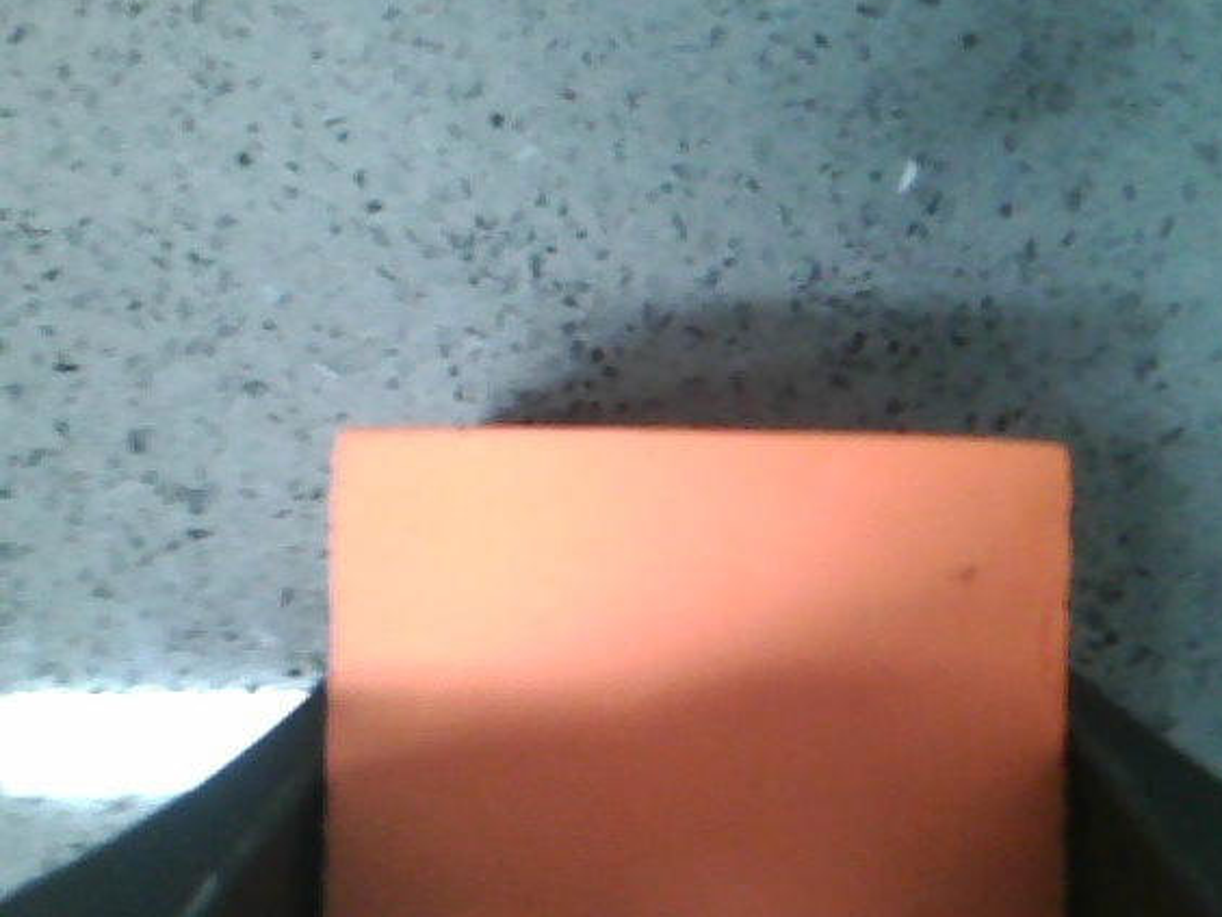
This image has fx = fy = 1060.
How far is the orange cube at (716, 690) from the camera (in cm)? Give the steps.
Physical span ≈ 5.9 cm
Endpoints: (330, 690), (1064, 690)
Span in the image = 1064 - 330 = 734 px
Depth = focal length * physical span / span in the image = 1060 * 5.9 / 734 = 8.5 cm
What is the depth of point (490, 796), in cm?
7.9
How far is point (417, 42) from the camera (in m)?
0.149
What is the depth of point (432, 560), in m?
0.086
